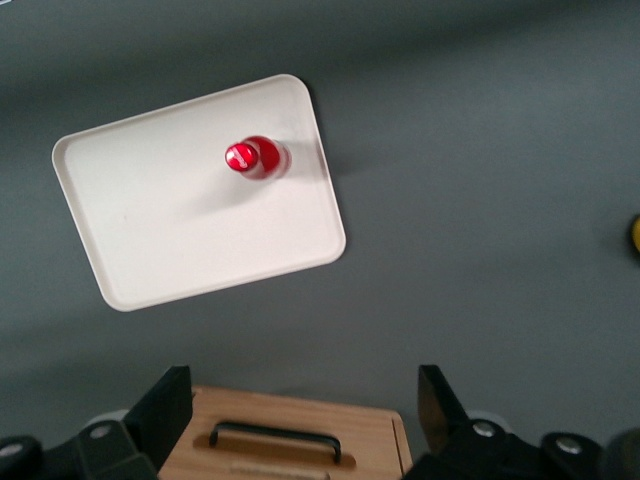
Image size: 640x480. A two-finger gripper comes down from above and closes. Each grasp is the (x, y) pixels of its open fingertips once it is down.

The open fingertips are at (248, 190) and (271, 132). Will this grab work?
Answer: Yes

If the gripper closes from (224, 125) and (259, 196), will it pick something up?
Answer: Yes

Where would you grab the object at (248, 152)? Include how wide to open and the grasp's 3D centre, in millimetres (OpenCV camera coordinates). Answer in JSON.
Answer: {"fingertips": [[254, 183], [257, 131]], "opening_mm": 51, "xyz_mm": [-68, -82, 384]}

